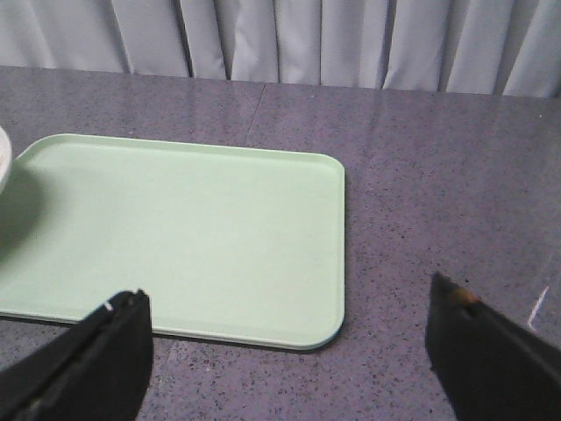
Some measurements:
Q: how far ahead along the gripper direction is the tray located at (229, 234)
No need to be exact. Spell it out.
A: Twenty-eight centimetres
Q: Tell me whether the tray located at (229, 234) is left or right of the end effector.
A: Left
